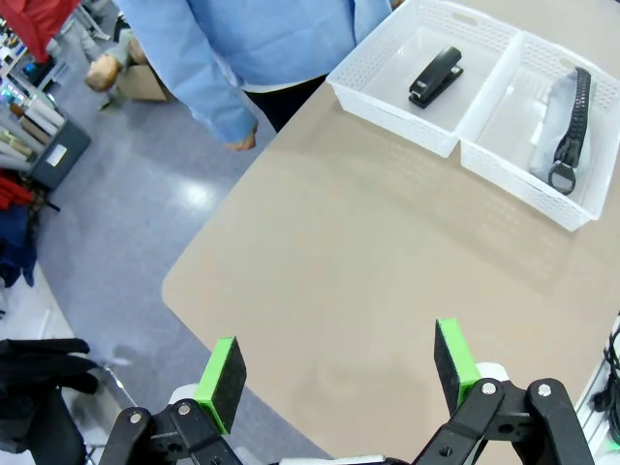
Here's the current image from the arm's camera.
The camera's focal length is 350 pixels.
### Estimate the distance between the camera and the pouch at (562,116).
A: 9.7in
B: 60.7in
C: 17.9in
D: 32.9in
C

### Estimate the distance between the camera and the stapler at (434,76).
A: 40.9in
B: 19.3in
B

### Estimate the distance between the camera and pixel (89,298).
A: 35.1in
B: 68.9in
B

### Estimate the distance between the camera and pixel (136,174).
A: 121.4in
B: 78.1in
B

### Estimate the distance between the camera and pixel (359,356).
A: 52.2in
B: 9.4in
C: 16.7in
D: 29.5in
C

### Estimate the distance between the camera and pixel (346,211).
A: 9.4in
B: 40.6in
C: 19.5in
C

